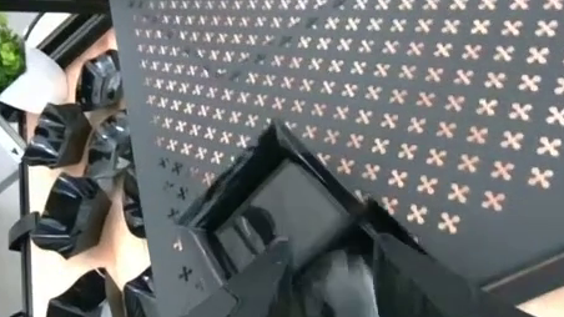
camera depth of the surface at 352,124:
17 cm
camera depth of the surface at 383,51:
18 cm
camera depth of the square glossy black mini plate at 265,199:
17 cm
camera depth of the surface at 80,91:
53 cm
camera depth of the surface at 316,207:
16 cm
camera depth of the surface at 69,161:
50 cm
